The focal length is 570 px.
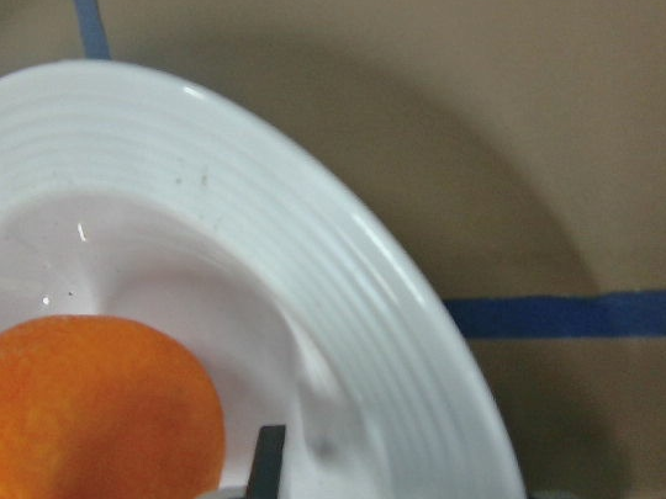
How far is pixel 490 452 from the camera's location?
10.7 centimetres

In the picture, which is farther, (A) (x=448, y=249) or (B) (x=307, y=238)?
(A) (x=448, y=249)

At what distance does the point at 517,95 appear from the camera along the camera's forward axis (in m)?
0.12

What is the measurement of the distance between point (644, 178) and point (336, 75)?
71 mm

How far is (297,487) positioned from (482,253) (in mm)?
83

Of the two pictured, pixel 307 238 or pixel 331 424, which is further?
pixel 331 424

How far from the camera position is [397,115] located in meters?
0.13

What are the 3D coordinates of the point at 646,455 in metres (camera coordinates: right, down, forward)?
(0.068, 0.045, 0.126)

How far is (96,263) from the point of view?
0.17 m

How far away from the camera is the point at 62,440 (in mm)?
117

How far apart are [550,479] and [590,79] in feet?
0.30

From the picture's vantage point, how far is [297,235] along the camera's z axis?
11.6cm

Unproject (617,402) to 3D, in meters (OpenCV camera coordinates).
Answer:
(0.062, 0.033, 0.126)

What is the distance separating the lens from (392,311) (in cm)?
10.8

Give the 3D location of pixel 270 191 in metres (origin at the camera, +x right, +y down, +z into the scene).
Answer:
(-0.013, -0.012, 0.116)

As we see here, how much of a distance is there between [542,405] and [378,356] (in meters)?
0.05

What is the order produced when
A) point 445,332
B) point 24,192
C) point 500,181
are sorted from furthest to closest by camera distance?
point 24,192
point 500,181
point 445,332

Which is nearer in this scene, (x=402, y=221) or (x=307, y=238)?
(x=307, y=238)

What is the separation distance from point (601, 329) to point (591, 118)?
0.146 ft

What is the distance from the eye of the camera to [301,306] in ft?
0.39

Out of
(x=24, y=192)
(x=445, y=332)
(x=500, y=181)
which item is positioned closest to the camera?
(x=445, y=332)

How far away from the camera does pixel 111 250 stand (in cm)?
16.4
